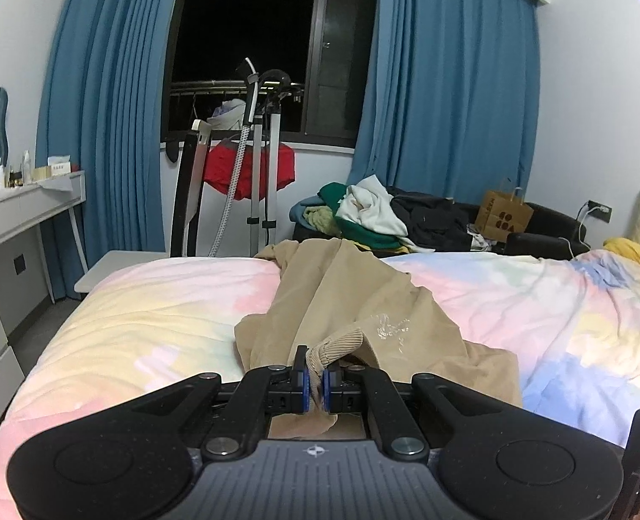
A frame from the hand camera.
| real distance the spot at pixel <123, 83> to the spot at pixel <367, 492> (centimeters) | 183 |
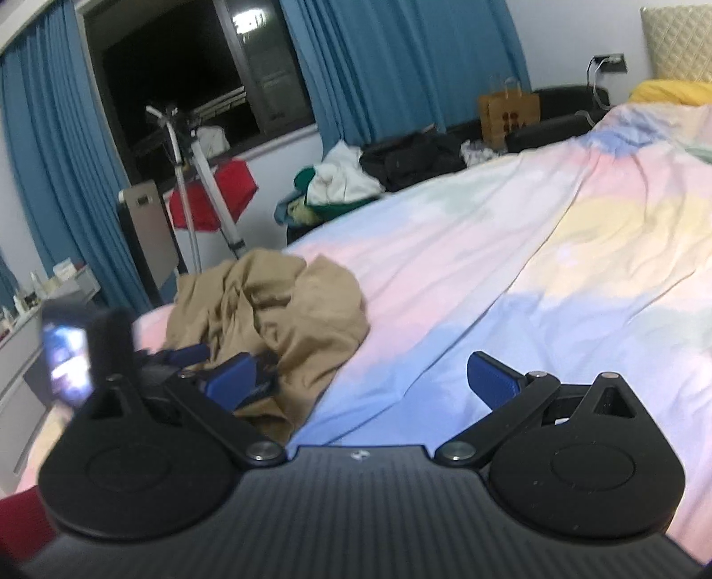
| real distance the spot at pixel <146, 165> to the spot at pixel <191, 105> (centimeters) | 52 |
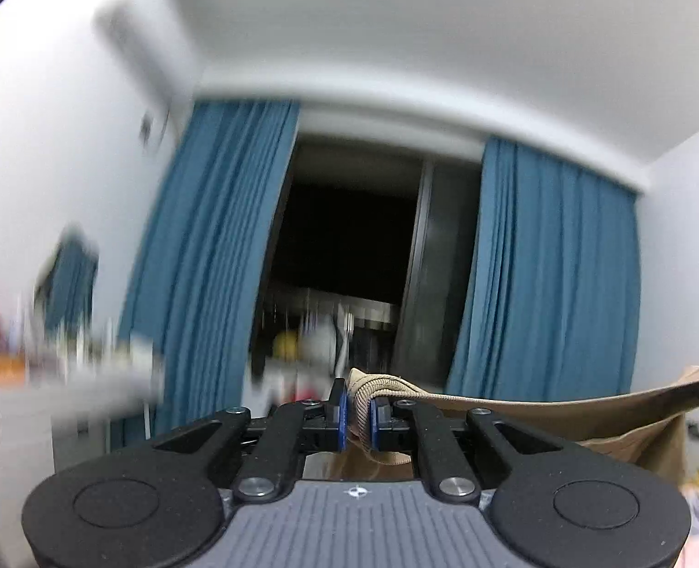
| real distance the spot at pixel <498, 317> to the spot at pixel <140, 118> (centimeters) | 220 |
